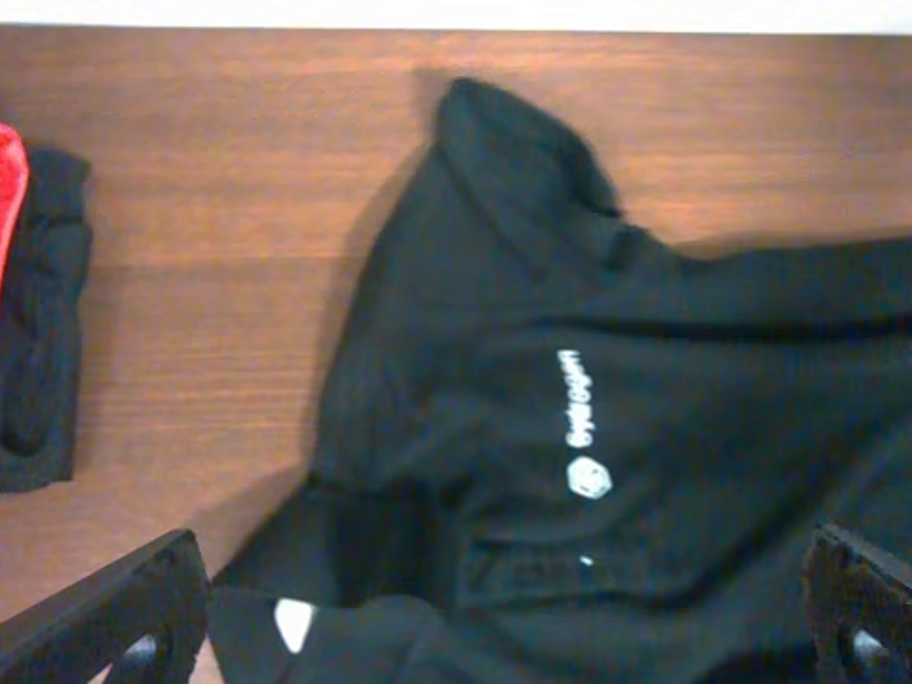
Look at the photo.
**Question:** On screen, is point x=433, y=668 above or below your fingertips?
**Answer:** Below

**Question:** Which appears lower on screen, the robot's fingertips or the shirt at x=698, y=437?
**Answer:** The robot's fingertips

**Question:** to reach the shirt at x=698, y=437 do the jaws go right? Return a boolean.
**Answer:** True

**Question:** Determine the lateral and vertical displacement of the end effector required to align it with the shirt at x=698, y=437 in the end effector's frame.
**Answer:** 11.9 cm to the right; 15.1 cm down

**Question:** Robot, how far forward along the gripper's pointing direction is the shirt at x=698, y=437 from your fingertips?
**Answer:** 25.0 cm

